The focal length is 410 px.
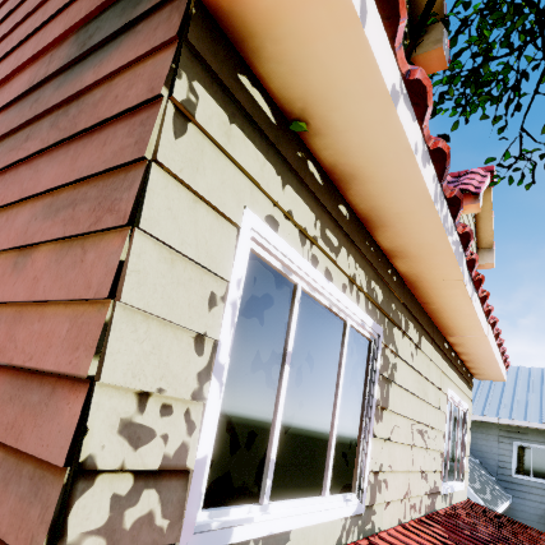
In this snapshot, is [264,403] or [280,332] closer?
[264,403]

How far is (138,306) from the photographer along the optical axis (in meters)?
1.27

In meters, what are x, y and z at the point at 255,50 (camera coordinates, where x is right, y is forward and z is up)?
(-0.08, 1.84, 0.91)

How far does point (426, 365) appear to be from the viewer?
4.67 metres

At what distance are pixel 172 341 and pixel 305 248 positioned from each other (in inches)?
43.5

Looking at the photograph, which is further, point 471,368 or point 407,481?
point 471,368

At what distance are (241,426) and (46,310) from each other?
97 cm

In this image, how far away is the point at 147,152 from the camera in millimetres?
1396

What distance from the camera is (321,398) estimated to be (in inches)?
98.2

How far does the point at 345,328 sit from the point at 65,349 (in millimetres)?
1964

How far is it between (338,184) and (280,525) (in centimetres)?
197

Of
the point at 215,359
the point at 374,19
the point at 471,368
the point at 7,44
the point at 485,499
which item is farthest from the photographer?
the point at 485,499

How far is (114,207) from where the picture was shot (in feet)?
4.53

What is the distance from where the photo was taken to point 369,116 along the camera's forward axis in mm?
2102

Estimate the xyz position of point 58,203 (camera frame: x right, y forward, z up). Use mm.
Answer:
(-874, 1633, 272)

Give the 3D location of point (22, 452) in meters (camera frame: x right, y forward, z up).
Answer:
(-0.80, 1.18, -0.58)

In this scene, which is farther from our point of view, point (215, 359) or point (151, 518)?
point (215, 359)

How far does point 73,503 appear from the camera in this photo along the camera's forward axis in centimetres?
103

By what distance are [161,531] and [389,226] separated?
2449mm

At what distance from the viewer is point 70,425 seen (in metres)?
1.09

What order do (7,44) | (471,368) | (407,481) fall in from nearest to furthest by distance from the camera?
(7,44) → (407,481) → (471,368)

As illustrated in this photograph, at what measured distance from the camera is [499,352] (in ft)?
21.8

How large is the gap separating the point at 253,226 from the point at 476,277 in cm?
317
